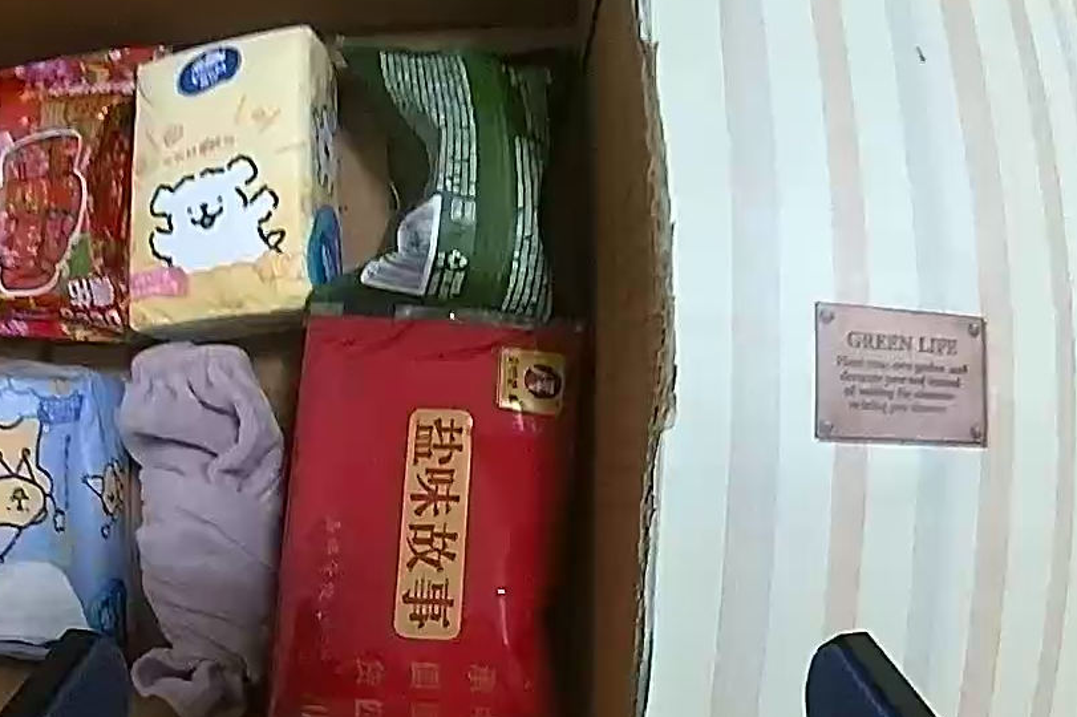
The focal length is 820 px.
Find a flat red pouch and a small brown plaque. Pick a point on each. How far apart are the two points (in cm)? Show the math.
Flat red pouch: at (429, 539), depth ≈ 19.0 cm
Small brown plaque: at (902, 373), depth ≈ 25.6 cm
Difference in the image plane ≈ 16.6 cm
Depth difference = 25.6 − 19.0 = 6.6 cm
Distance = √(difference in the image plane² + depth difference²) = √(16.6² + 6.6²) = 17.9 cm
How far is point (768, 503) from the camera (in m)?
0.256
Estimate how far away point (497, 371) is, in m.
0.207
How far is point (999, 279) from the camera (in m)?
0.256
